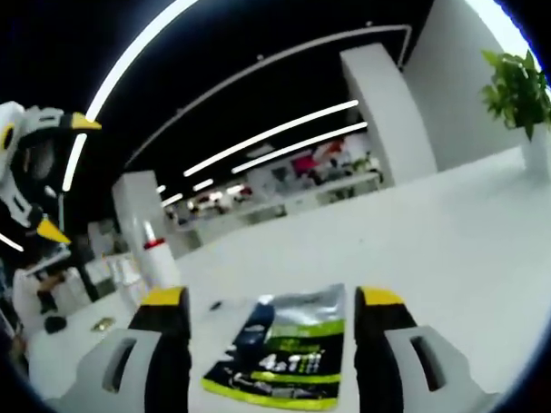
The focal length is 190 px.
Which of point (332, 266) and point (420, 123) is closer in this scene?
point (332, 266)

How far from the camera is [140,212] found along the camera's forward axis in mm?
3251

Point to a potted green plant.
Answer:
(522, 88)

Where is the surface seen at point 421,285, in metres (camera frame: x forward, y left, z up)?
(0.151, -0.158, -0.085)

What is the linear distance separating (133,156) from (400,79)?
4841 mm

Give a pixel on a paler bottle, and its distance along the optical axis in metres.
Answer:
(125, 277), 0.208 metres

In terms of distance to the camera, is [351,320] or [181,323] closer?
[181,323]

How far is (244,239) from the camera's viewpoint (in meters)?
0.752

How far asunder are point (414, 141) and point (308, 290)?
2.598 meters

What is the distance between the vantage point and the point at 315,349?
5.15 inches

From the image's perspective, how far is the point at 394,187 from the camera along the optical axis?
74.0 centimetres

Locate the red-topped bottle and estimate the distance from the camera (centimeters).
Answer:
(154, 260), 26.4 centimeters

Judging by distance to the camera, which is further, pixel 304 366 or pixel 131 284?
pixel 131 284

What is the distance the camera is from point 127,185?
124.46 inches

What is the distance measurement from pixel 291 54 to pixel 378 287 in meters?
2.913

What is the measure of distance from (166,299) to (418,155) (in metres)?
2.742

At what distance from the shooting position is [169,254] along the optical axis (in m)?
0.285

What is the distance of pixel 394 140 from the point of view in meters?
2.022

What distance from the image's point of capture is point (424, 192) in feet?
1.581

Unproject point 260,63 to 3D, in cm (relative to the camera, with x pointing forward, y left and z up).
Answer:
(210.0, 20.5, 195.8)
